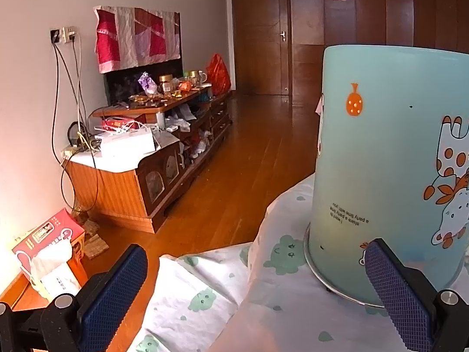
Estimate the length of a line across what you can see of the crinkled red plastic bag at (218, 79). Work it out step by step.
True size ≈ 30.9 cm
Opposite edges: (211, 58), (224, 93)
Size in pixels = √((224 − 211)² + (93 − 58)²) = 37 px
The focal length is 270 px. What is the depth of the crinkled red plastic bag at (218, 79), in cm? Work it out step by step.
Depth = focal length × true size / size in pixels = 270 × 30.9 / 37 = 225.5 cm
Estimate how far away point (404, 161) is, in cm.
17.1
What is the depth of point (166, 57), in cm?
173.9
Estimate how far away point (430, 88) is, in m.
0.145
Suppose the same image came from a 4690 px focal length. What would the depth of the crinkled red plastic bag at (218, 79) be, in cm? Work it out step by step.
Depth = focal length × true size / size in pixels = 4690 × 30.9 / 37 = 3916.8 cm
